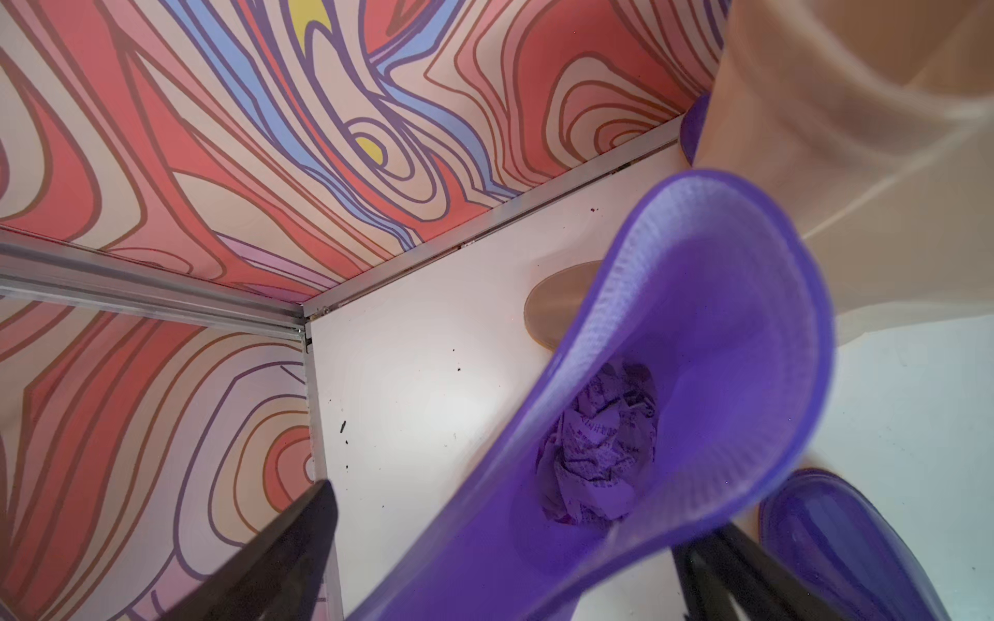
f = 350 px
<question>To get the translucent purple rubber boot @ x=826, y=533 closer to the gripper, should someone slide it right or left in the camera image?
a) left
b) right</question>
<answer>a</answer>
<question>To correct an aim that landed on the glossy beige rubber boot @ x=557, y=296 when the translucent purple rubber boot @ x=826, y=533 was the target, which way in the image should it move, right or left?
a) left
b) right</question>
<answer>b</answer>
